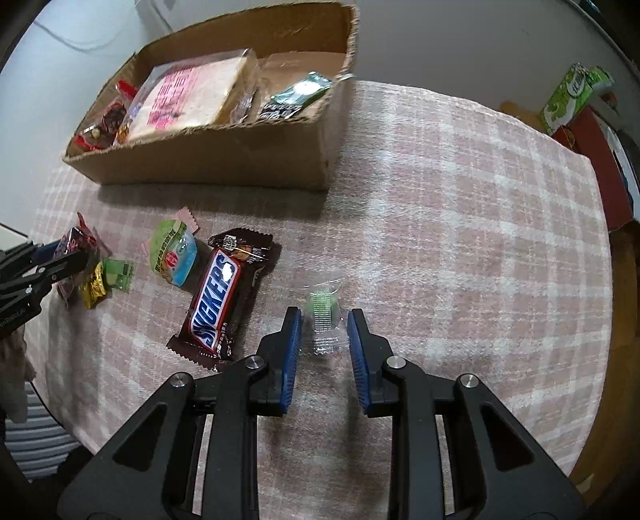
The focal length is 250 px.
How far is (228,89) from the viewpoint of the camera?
5.17 inches

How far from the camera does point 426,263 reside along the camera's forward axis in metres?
0.132

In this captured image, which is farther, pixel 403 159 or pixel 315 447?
pixel 403 159

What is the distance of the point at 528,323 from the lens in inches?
4.50

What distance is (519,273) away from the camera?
0.123 meters

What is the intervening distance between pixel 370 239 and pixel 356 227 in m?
0.011

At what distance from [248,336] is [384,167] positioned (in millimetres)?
133

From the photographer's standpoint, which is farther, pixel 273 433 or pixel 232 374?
pixel 273 433

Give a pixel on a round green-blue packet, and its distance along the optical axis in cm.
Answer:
(172, 256), 12.6 cm

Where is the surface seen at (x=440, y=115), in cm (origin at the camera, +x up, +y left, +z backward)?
(10.9, -9.5, -15.8)

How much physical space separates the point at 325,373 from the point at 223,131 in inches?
5.11

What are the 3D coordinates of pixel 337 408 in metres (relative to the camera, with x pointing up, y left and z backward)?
(-0.085, -0.009, -0.116)

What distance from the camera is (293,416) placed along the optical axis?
11.6cm

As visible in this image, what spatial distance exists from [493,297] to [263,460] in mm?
173

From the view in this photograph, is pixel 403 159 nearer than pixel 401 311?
No

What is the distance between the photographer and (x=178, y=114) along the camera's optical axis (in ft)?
0.431

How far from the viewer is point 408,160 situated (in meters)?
0.149

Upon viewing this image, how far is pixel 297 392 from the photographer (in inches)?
4.73

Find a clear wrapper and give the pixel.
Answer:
(319, 306)
